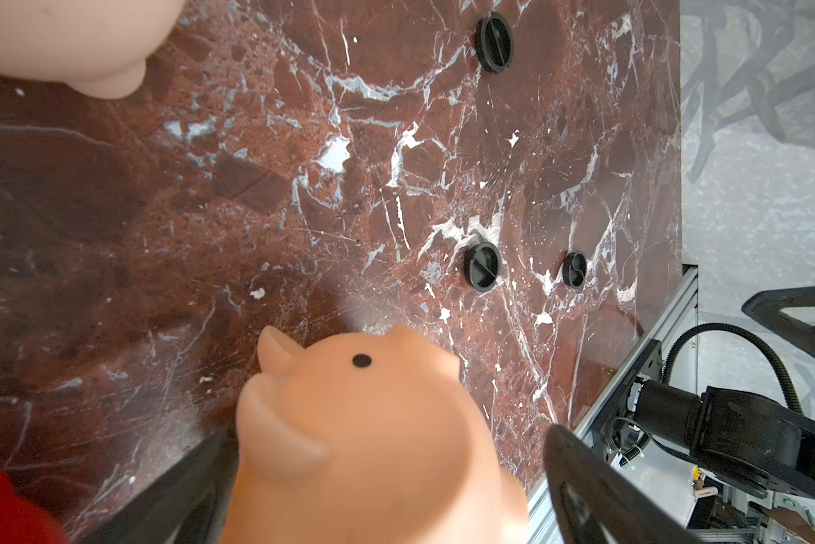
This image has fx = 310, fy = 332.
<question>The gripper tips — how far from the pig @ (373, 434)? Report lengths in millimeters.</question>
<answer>10</answer>
